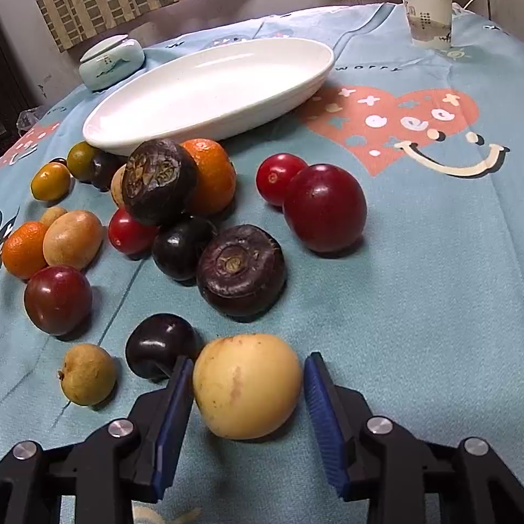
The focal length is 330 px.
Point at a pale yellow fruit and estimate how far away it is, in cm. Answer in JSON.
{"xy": [247, 379], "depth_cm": 9.5}
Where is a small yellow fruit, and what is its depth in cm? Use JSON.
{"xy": [51, 184], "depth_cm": 27.0}
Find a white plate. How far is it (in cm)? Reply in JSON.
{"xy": [217, 93], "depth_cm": 31.0}
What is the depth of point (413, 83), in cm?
24.2
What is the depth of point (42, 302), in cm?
15.1
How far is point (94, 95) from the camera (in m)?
0.522
